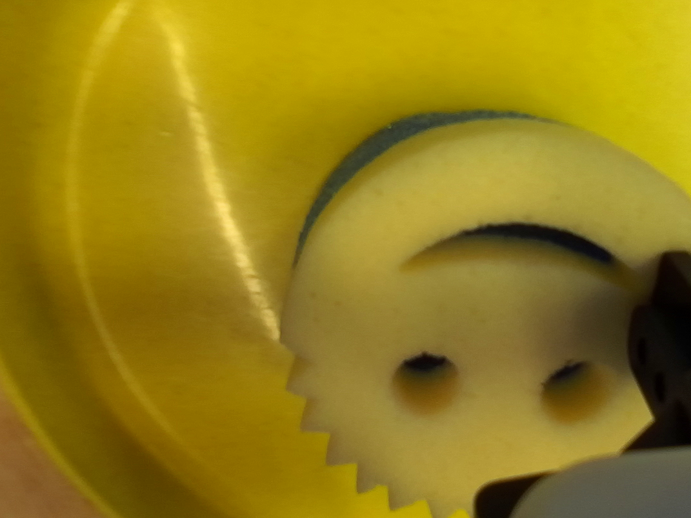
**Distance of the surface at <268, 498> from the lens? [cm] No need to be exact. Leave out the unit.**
22

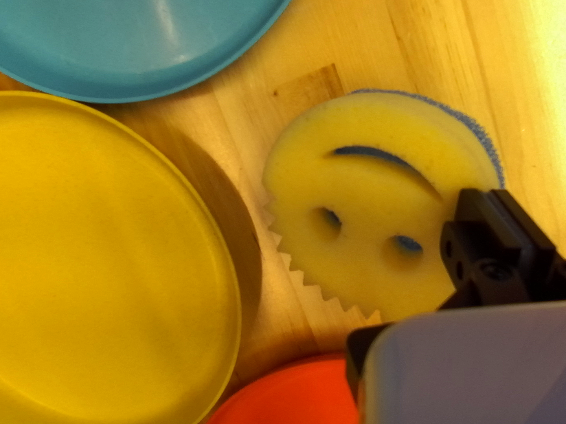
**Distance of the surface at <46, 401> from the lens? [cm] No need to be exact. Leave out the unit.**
33

